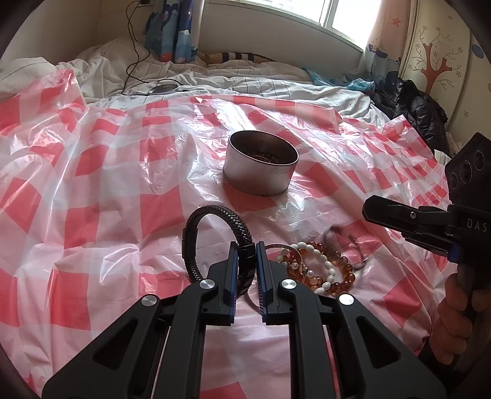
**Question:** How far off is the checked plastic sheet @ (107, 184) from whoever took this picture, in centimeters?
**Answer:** 19.5

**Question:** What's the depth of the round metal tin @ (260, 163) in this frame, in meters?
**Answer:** 0.211

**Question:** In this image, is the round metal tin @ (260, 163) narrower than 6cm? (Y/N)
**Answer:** N

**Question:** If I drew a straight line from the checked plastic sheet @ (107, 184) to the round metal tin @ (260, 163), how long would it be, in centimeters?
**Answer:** 19.5

